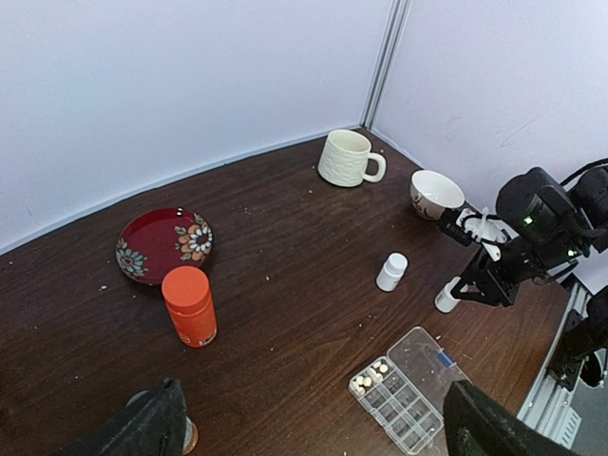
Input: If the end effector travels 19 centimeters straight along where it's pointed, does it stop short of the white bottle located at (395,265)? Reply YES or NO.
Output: YES
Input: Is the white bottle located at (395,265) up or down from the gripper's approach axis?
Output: down
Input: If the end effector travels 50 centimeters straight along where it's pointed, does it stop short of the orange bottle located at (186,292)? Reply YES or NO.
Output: NO
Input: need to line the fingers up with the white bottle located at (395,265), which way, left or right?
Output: right
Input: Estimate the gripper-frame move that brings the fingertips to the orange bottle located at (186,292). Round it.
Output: left 13 centimeters, down 9 centimeters and forward 20 centimeters
